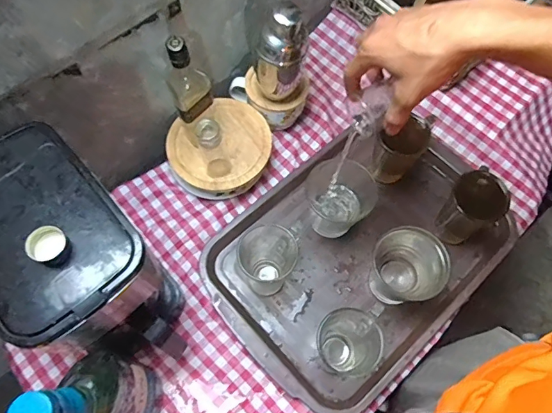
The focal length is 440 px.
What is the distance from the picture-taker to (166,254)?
632mm

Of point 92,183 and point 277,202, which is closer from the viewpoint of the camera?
point 92,183

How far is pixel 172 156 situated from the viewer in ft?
2.114

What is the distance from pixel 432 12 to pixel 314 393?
0.451 meters

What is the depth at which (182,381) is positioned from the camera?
0.567 metres

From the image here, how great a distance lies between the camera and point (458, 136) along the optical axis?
0.710m

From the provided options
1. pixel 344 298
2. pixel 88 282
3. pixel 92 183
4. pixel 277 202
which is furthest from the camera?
pixel 277 202

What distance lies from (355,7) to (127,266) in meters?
0.585

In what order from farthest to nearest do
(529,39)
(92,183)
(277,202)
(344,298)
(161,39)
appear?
(277,202) → (344,298) → (161,39) → (92,183) → (529,39)

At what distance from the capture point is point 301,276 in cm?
62.3

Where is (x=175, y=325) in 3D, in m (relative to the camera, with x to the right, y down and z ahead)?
(-0.135, 0.160, 0.591)

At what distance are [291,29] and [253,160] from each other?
0.626 ft

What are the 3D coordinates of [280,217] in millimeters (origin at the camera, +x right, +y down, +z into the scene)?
(7, 17, 662)

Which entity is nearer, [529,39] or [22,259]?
[529,39]

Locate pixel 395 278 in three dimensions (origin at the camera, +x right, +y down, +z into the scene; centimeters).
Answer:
(16.4, 9.9, 60.4)

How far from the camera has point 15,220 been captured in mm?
383

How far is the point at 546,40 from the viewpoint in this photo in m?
0.311

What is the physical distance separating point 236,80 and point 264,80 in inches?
2.83

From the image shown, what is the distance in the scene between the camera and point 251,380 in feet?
1.860

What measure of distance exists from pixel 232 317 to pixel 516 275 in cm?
107.2

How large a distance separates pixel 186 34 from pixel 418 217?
1.382 feet

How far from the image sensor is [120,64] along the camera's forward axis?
53.4 centimetres

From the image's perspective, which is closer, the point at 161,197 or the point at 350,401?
the point at 350,401
